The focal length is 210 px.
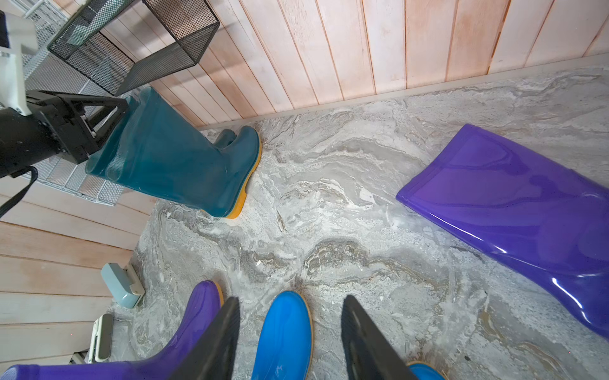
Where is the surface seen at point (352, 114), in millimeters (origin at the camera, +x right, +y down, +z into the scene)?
(139, -156, 488)

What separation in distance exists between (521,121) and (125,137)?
2.031ft

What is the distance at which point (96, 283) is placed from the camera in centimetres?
63.5

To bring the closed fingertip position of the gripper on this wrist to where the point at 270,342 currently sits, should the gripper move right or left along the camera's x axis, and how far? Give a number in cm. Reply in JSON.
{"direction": "left", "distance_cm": 3.4}

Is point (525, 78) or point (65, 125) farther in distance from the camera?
point (525, 78)

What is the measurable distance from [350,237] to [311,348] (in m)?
0.178

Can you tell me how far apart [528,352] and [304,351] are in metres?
0.268

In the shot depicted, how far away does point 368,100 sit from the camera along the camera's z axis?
487mm

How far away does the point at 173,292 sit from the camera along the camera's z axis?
0.523 meters

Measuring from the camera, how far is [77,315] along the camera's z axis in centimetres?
60.0

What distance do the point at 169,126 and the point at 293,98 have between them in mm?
323

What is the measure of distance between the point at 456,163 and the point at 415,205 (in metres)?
0.084

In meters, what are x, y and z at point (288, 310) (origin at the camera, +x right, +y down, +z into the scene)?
(-0.005, 0.188, 0.348)

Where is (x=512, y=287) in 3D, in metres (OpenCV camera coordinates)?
(0.279, 0.118, 0.269)

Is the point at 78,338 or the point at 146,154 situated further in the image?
the point at 78,338

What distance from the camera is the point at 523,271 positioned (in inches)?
9.72

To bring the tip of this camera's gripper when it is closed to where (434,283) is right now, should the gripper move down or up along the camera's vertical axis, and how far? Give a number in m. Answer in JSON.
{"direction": "down", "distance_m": 0.078}

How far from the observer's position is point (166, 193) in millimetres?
376

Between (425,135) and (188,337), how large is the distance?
554mm

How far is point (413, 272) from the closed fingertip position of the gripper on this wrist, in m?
0.299

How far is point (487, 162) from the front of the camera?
11.72 inches

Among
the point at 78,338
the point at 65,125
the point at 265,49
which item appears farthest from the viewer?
the point at 78,338

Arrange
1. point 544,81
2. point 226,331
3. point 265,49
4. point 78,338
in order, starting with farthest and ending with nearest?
point 78,338
point 265,49
point 544,81
point 226,331

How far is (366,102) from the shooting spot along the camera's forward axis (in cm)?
48.7

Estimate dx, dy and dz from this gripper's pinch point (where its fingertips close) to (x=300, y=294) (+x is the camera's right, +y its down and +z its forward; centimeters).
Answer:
(1.4, 12.9, 28.8)

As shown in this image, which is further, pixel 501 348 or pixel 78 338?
pixel 78 338

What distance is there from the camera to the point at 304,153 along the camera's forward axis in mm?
510
